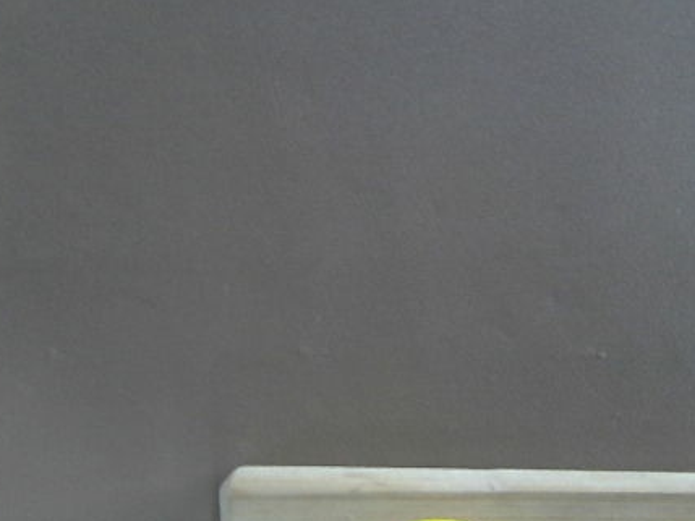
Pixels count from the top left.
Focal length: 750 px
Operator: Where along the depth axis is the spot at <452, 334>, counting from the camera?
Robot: Its depth is about 197 mm.
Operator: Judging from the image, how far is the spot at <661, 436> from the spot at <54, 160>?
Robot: Close to 176 mm.
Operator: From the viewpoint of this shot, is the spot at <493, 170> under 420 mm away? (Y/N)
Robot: Y
